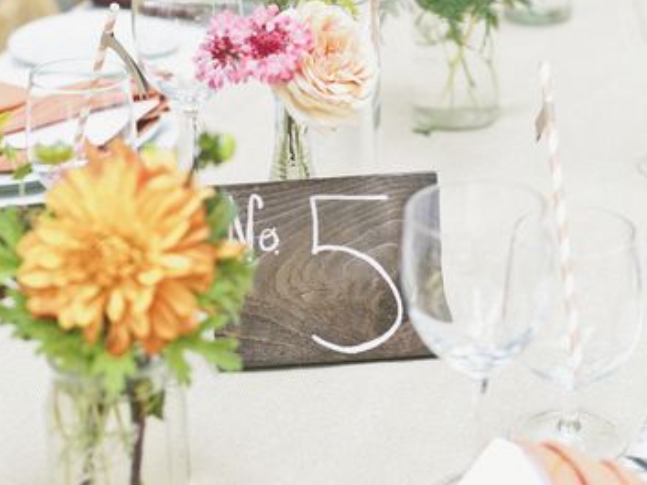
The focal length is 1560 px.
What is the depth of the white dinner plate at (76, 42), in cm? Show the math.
Opposite edges: (7, 43), (131, 31)
True size ≈ 13.7 cm
Size in pixels = √((131 − 7)² + (43 − 31)²) = 125 px
Distance = focal length × true size / size in pixels = 1560 × 13.7 / 125 = 171.0 cm
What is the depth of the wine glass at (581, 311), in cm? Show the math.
Opposite edges: (605, 211), (565, 442)
True size ≈ 14.4 cm
Size in pixels = √((605 − 565)² + (442 − 211)²) = 234 px
Distance = focal length × true size / size in pixels = 1560 × 14.4 / 234 = 96.0 cm
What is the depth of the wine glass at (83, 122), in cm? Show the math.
Opposite edges: (47, 63), (46, 188)
True size ≈ 9.1 cm
Size in pixels = √((47 − 46)² + (188 − 63)²) = 125 px
Distance = focal length × true size / size in pixels = 1560 × 9.1 / 125 = 113.6 cm
